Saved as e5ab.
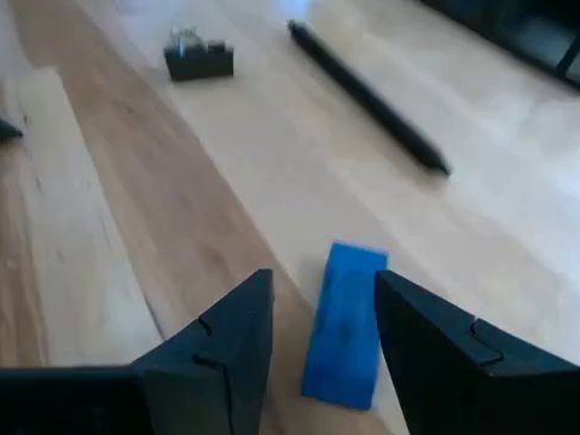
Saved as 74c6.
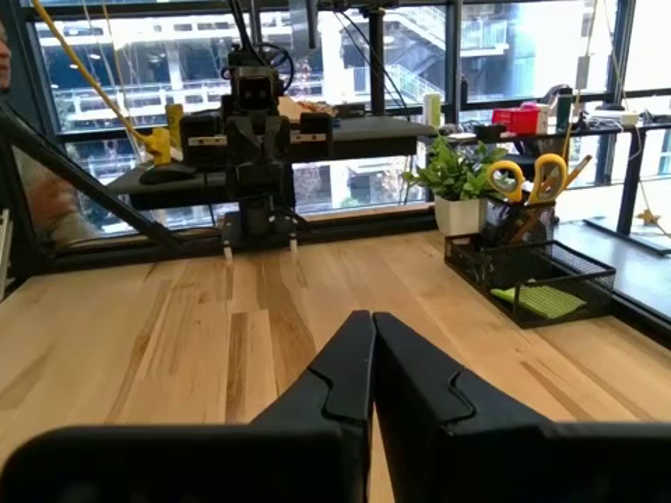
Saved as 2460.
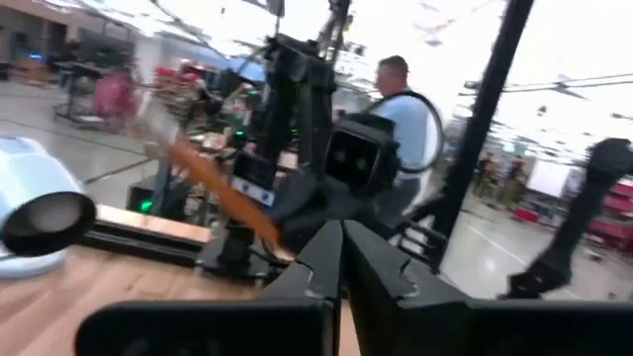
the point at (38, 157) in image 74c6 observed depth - 0.65 m
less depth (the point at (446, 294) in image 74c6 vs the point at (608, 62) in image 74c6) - The point at (446, 294) in image 74c6
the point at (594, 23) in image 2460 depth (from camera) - 3.41 m
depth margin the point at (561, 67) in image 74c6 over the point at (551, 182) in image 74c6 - 3.03 m
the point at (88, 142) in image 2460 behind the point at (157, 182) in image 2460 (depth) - 2.61 m
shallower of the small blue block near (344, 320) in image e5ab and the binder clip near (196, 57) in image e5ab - The small blue block
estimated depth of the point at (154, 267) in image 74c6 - 0.71 m
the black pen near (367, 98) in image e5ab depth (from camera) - 0.20 m
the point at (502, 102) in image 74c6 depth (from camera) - 3.57 m
